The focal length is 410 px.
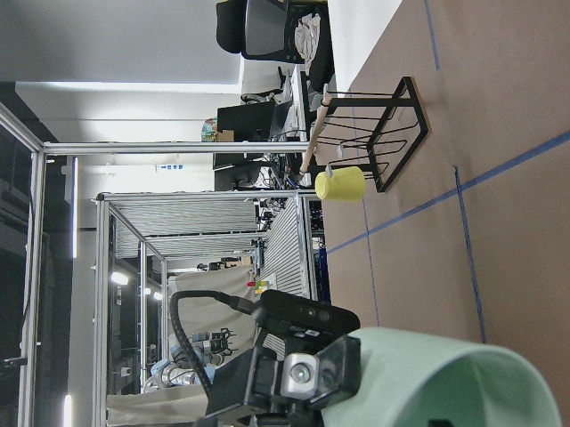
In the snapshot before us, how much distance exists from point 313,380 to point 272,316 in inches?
4.90

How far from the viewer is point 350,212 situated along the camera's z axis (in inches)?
45.44

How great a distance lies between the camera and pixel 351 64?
1392 millimetres

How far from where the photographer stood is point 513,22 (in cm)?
50.9

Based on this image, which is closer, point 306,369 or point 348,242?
point 306,369

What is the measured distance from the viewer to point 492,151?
0.558 metres

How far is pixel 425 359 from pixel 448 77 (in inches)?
23.78

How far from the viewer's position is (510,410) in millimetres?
182

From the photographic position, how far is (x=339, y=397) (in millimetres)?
172

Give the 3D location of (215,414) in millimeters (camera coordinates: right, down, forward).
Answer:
(-38, 110, 222)

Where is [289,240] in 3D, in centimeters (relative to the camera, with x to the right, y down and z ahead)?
(1.7, 16.6, 239.4)

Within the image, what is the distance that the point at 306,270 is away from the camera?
6.874 ft

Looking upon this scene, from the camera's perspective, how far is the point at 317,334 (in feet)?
1.038

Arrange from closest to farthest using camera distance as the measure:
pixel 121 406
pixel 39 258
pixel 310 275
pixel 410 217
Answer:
pixel 410 217
pixel 39 258
pixel 121 406
pixel 310 275

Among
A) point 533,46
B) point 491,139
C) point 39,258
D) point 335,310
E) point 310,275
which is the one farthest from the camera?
point 310,275

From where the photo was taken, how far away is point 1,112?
1.141 meters

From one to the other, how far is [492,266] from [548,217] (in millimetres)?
120

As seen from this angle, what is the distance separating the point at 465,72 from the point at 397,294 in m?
0.466

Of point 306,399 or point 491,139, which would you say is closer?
point 306,399

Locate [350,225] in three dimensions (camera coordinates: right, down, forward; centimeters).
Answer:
(18.1, 3.8, 116.0)

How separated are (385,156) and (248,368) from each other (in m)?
0.760

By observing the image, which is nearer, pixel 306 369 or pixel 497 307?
pixel 306 369

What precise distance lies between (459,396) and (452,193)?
50.5 cm
